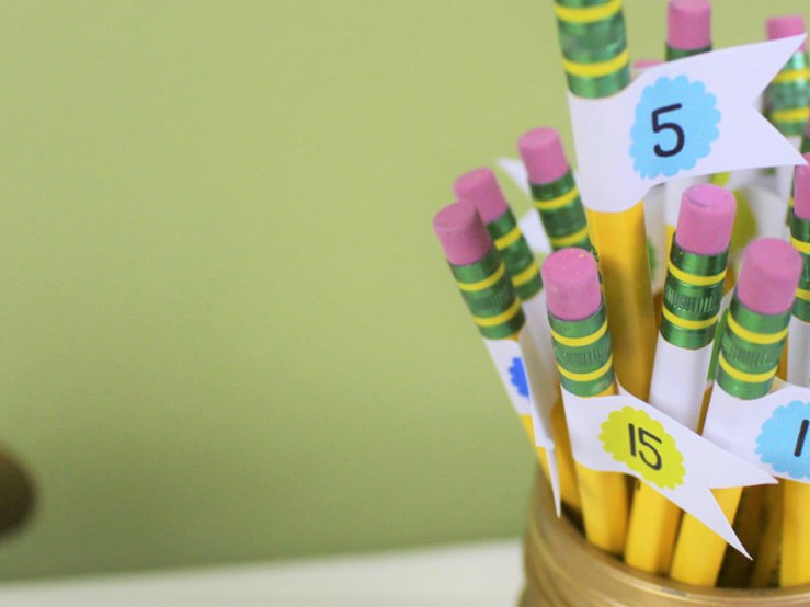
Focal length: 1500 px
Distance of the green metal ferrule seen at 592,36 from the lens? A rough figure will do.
0.17 m

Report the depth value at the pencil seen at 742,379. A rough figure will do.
0.19 m

